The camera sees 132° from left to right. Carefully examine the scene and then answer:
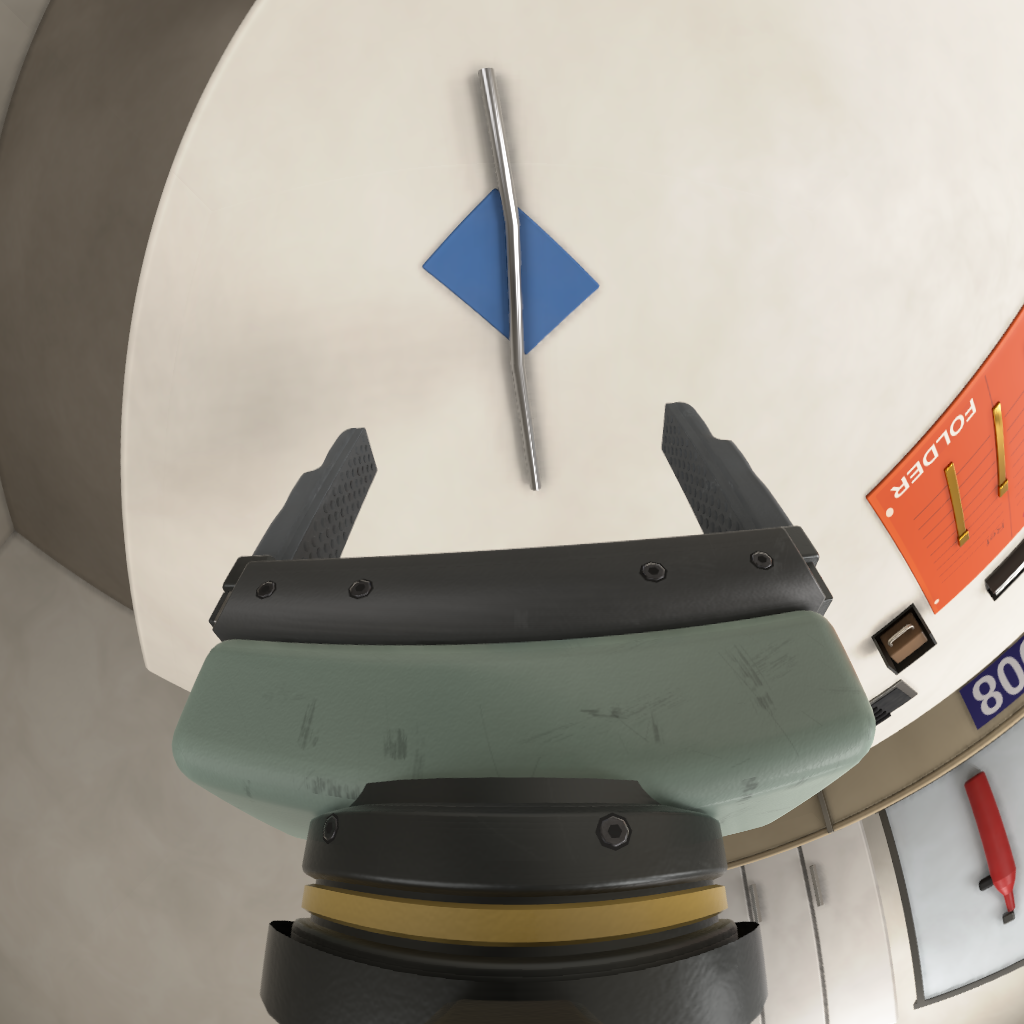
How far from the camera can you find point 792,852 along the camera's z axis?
154.8 centimetres

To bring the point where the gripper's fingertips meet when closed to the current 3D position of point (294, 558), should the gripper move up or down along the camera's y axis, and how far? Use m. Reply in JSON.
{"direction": "down", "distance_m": 0.040}

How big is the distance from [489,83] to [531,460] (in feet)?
0.742

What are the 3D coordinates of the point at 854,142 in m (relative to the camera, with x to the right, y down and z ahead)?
(0.211, -0.227, 0.145)

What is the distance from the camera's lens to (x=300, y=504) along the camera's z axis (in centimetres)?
12.0

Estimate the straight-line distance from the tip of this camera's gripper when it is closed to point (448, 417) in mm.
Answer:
127

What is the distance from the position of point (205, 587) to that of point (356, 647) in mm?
443

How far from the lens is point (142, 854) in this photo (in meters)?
1.027

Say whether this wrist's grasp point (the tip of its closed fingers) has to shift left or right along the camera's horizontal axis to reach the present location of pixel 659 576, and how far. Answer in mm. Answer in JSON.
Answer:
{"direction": "right", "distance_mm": 23}

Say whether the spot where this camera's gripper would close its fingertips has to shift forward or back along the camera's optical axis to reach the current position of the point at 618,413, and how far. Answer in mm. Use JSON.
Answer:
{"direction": "forward", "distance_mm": 114}

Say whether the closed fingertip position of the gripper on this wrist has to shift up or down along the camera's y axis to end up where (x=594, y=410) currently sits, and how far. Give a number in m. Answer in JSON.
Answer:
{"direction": "up", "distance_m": 0.036}

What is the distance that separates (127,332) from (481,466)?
1.377 m

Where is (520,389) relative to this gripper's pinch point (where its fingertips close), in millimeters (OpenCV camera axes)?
(4, -44, 93)

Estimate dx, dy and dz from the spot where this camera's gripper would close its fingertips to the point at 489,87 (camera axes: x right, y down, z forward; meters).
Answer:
(-0.012, -0.178, -0.015)

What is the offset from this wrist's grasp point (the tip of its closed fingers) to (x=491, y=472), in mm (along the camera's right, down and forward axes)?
(-15, 1, 142)

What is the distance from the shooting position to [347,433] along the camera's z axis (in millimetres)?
154

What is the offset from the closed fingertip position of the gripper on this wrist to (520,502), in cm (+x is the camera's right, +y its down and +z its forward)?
(0.5, 2.1, 15.9)

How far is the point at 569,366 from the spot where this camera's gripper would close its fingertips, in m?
0.116

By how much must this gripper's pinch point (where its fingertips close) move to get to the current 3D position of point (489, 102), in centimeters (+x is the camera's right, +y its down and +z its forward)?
(-1.2, -17.1, -1.0)

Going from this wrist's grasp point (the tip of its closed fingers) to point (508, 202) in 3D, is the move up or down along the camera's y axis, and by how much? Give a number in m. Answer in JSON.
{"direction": "up", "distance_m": 0.128}
